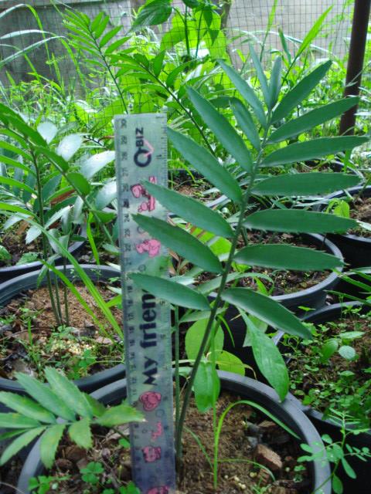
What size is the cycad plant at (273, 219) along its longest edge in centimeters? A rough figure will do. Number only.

24

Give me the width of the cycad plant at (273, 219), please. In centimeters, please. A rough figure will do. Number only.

13

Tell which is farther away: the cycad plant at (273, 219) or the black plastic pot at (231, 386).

black plastic pot

